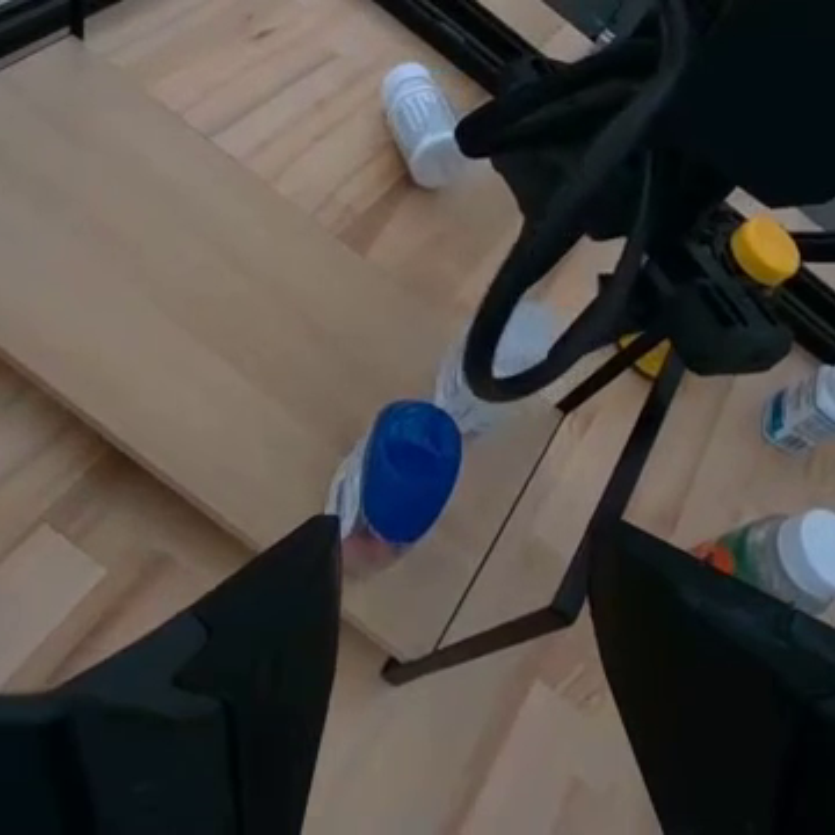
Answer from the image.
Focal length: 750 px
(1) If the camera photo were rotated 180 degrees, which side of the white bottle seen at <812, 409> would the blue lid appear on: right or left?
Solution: Right.
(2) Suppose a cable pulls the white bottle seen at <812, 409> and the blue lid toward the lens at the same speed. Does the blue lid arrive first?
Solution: Yes.
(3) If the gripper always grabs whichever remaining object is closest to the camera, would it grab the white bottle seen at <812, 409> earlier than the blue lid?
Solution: No.
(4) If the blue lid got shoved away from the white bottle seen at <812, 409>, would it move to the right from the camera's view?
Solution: No.
